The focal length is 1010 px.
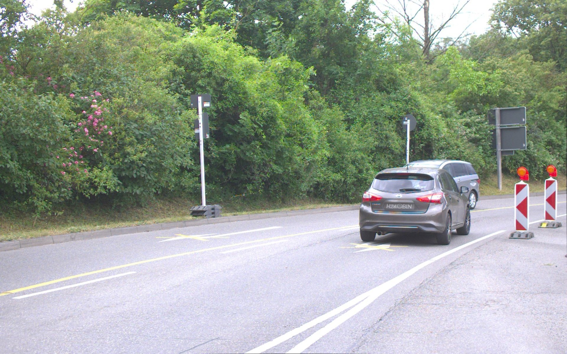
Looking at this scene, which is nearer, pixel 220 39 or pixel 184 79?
pixel 184 79

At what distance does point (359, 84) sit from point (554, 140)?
16107 mm

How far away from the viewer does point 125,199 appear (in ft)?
79.0

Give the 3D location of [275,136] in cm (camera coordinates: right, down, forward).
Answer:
(-18, -105, 2878)

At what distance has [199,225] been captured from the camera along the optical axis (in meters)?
23.7

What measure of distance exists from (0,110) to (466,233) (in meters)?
10.5

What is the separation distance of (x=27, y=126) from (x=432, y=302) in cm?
1080

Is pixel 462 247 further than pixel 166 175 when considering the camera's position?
No

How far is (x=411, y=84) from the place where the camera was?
3916 centimetres

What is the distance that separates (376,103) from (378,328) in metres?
26.9

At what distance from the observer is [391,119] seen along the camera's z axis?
36.1m

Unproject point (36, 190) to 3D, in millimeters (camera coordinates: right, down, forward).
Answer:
(-5727, 388, 23670)

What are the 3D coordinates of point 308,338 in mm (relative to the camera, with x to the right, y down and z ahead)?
(246, 1495, 9199)

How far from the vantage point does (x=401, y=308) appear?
1146cm

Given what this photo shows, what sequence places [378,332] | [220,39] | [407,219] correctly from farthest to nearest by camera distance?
[220,39]
[407,219]
[378,332]

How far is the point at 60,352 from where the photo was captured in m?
8.45

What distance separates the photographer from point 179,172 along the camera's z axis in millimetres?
23956

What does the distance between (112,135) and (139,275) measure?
9.14 metres

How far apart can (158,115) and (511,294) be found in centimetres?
1245

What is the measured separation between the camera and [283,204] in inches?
1221

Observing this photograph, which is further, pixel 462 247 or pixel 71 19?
pixel 71 19

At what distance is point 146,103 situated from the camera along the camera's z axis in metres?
23.0

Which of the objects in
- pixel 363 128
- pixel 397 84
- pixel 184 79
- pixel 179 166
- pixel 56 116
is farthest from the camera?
pixel 397 84
